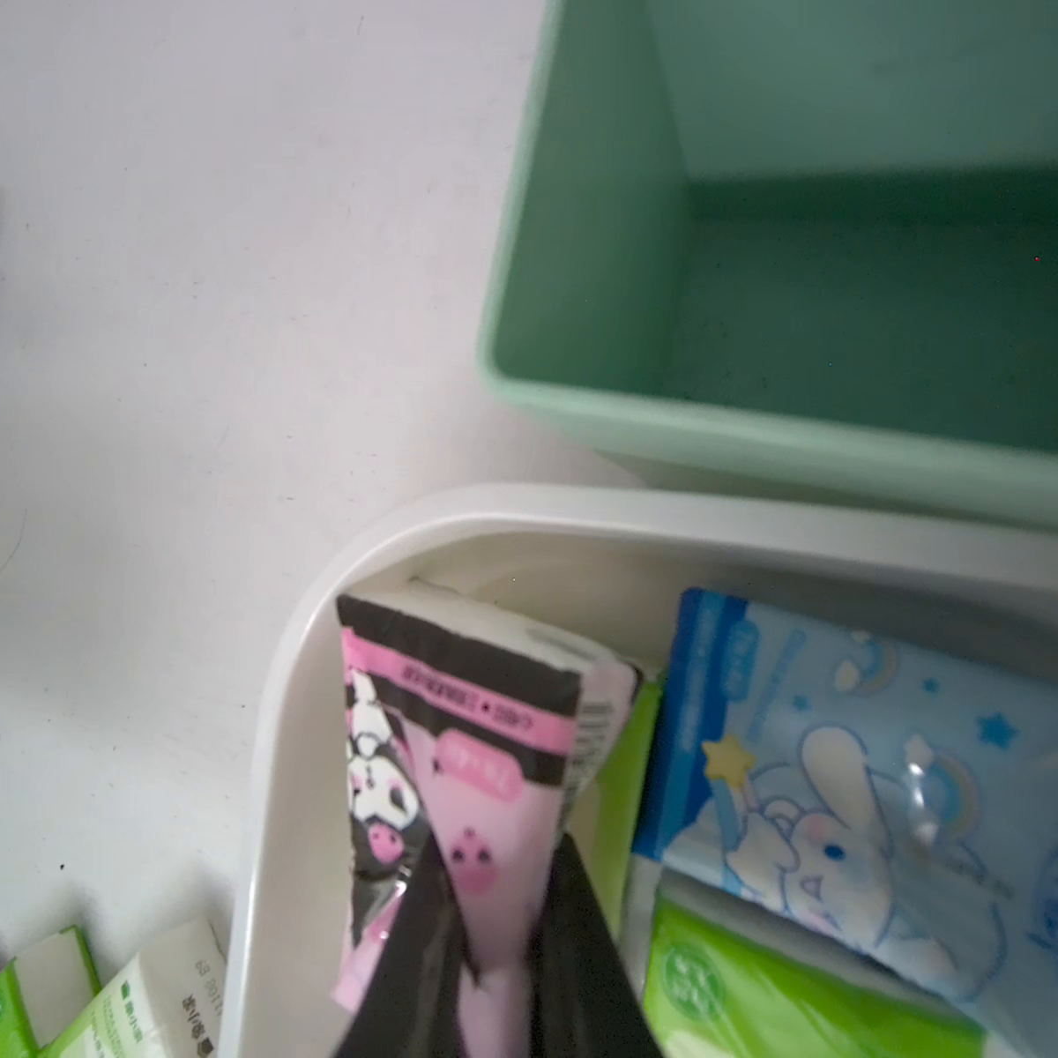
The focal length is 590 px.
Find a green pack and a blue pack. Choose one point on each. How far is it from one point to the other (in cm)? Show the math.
Green pack: pixel (735, 1001), depth ~ 10.3 cm
Blue pack: pixel (935, 806), depth ~ 8.8 cm
Offset in the image plane ~ 4.5 cm
Depth offset = 10.3 - 8.8 = 1.5 cm
Distance = sqrt(offset in the image plane**2 + depth offset**2) = sqrt(4.5**2 + 1.5**2) = 4.7 cm
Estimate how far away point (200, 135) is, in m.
0.225
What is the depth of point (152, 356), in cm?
23.1
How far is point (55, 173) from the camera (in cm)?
26.7
